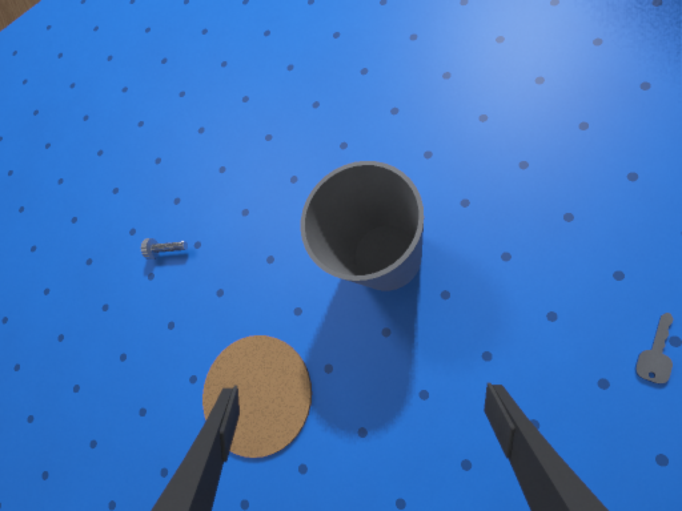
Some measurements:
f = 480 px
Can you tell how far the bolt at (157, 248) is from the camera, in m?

about 0.427 m

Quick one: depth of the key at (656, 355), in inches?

about 12.1 in

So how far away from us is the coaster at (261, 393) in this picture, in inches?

about 14.7 in

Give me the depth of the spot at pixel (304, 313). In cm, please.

about 38.6 cm

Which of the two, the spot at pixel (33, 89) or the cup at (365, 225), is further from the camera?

the spot at pixel (33, 89)

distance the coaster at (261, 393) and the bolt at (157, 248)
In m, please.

about 0.161 m

